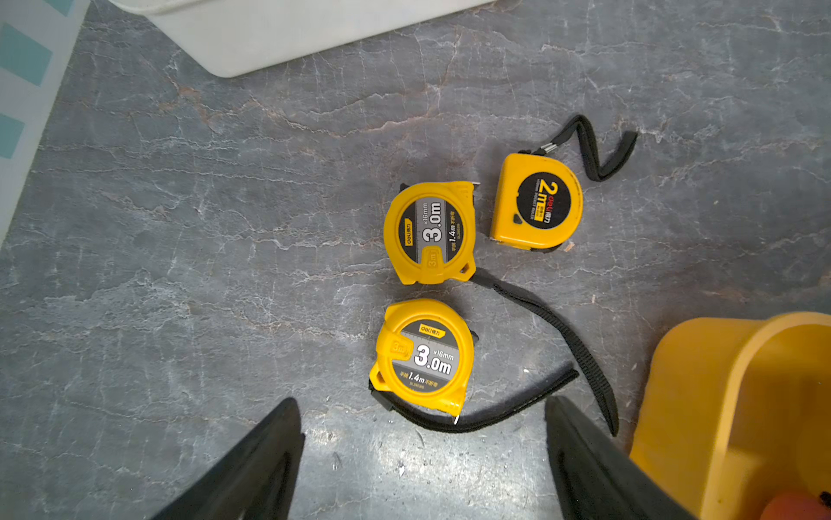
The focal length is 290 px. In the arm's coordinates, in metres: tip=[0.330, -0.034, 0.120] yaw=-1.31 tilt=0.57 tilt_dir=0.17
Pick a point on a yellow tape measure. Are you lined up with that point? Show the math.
Yellow tape measure: at (422, 367)
Going straight down, the gripper lands at: (412, 357)
Offset right in the image ≈ 0.006 m
Offset up in the image ≈ -0.006 m
Image right, in the arm's axes = (cos(yaw), sin(yaw)) = (cos(-1.31), sin(-1.31)) = (0.258, -0.966)
Image up, in the arm's axes = (-sin(yaw), cos(yaw)) = (0.966, 0.258)
Move = offset right × image right + offset up × image up = 0.006 × (0.258, -0.966) + (-0.006) × (0.966, 0.258) = (-0.004, -0.007) m
Target = tip + move = (0.330, -0.034) + (-0.004, -0.007) = (0.326, -0.041) m
Distance to move = √((-0.004)² + (-0.007)²) = 0.008 m
Lined up (within 0.02 m)? 0.008 < 0.02, so yes
